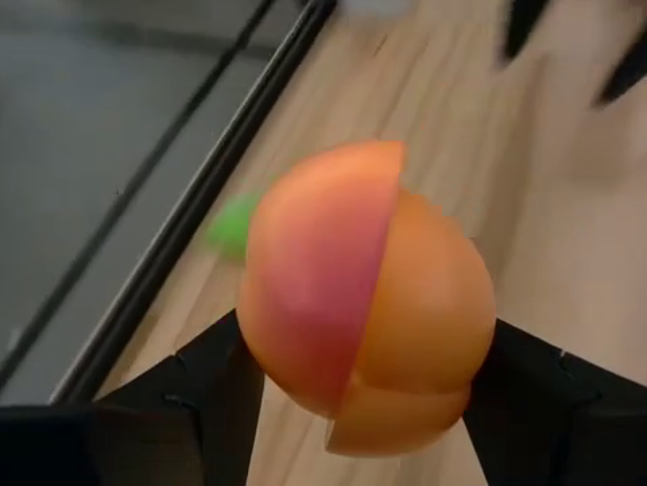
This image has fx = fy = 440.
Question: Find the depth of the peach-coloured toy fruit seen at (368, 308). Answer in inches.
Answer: Depth: 2.8 in.

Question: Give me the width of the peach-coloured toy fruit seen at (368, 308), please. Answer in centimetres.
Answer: About 4.4 cm across.

